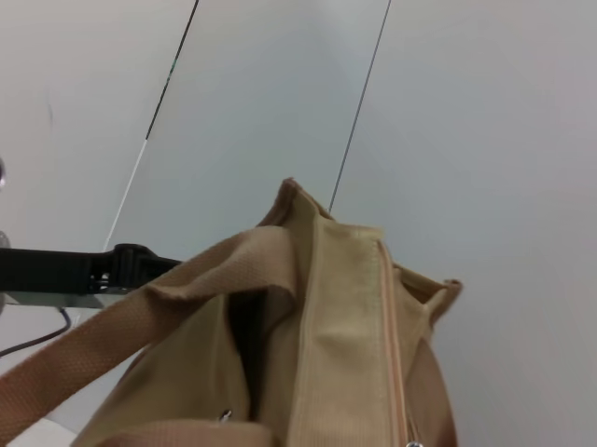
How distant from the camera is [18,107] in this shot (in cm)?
79.9

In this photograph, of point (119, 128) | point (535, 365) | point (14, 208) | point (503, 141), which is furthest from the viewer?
point (119, 128)

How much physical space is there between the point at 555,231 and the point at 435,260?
129mm

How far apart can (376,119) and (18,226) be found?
531mm

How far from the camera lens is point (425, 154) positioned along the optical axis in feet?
2.323

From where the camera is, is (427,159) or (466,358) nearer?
(466,358)

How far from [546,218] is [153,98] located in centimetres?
69.5

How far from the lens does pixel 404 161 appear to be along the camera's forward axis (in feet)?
2.362

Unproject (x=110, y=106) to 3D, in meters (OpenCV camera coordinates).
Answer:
(-0.317, -0.194, 0.930)

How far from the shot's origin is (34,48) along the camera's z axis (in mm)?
809

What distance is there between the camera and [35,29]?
31.86 inches

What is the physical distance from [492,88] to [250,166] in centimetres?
35.9

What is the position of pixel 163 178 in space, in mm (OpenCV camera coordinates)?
(-235, -78, 944)

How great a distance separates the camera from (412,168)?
710 mm

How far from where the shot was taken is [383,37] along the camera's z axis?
811mm

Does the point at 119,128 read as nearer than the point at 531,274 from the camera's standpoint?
No

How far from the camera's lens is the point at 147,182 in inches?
37.77
